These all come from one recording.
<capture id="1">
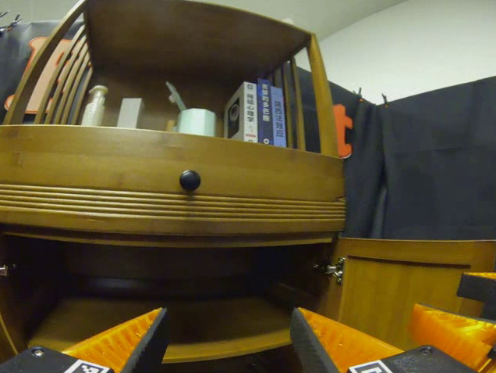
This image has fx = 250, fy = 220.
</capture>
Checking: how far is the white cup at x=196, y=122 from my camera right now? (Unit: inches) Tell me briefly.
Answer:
18.3 inches, roughly.
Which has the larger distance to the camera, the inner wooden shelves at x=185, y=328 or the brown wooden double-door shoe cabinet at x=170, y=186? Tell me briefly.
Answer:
Farther: the inner wooden shelves
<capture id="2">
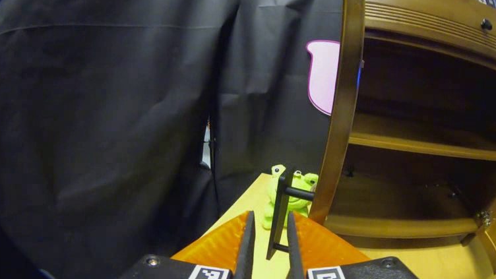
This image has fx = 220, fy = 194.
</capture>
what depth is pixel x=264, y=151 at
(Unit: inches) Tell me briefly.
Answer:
The depth is 34.1 inches.
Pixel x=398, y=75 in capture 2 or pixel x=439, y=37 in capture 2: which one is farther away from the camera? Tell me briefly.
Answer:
Pixel x=398, y=75 in capture 2.
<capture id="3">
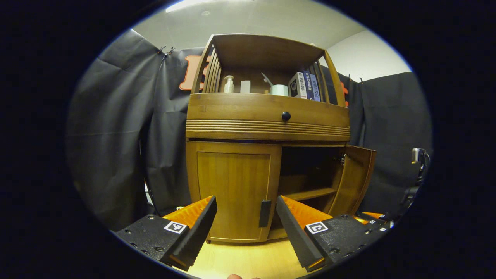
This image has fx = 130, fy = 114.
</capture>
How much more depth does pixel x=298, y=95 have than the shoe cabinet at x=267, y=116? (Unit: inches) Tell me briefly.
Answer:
About 8.9 inches further away.
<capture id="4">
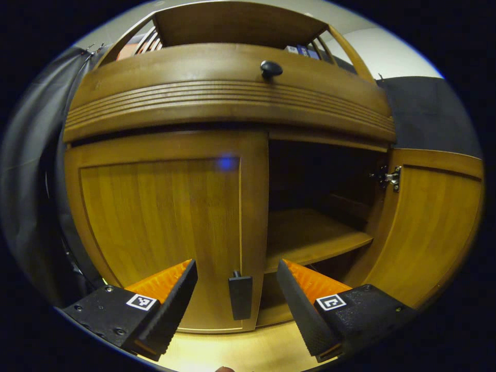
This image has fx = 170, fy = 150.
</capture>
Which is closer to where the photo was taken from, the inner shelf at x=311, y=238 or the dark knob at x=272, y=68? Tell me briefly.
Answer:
The nearer one is the dark knob.
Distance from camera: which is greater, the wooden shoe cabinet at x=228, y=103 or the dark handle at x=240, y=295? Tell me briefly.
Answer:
Looks like the dark handle.
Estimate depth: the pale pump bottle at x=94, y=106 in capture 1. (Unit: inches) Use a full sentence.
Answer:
The pale pump bottle at x=94, y=106 in capture 1 sits about 18.2 inches away.
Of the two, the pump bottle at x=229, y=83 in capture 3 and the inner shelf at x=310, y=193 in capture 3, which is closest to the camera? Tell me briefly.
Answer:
Pretty sure it's the inner shelf.
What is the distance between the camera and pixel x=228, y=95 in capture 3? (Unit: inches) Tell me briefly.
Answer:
Around 12.1 inches.
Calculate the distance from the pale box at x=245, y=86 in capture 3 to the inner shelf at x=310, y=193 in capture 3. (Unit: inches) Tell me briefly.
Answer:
The distance is about 24.9 inches.
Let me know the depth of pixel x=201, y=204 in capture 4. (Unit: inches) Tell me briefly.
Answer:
Estimated at 6.5 inches.
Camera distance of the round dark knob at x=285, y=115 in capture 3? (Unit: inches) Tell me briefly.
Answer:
Its depth is about 12.0 inches.
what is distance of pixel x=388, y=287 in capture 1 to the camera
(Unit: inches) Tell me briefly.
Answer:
The depth is 10.1 inches.
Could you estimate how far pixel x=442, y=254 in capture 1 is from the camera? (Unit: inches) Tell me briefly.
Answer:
7.7 inches from the camera.
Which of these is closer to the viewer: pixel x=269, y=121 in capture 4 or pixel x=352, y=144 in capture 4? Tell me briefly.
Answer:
Pixel x=269, y=121 in capture 4, by the look of it.
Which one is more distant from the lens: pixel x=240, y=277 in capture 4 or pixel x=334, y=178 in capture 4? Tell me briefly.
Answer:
It's pixel x=334, y=178 in capture 4.
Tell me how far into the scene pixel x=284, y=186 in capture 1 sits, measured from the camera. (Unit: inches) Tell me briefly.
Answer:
About 13.3 inches from the camera.
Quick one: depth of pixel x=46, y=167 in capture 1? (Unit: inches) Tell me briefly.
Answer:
I'd say 8.4 inches.
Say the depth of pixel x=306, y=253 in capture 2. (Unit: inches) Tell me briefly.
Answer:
Looks like 3.4 inches.
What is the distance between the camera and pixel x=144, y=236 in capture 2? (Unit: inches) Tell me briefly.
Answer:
Looks like 21.5 inches.
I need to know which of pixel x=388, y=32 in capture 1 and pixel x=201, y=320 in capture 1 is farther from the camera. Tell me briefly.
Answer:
pixel x=388, y=32 in capture 1
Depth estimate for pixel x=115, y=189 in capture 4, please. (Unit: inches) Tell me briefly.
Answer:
Estimated at 5.5 inches.
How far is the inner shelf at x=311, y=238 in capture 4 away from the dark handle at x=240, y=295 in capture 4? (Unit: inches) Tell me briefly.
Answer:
Around 7.4 inches.
